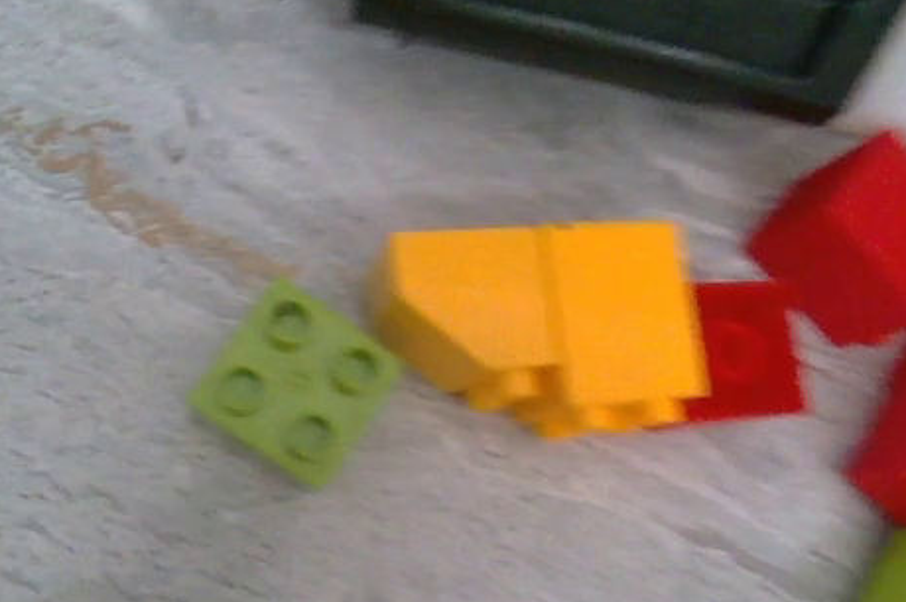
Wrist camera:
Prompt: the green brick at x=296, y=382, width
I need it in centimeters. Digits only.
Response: 3.2

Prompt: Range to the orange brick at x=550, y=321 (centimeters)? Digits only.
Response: 15.5

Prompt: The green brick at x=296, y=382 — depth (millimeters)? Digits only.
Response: 151

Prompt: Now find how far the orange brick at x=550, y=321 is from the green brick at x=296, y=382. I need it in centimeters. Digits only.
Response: 5.2

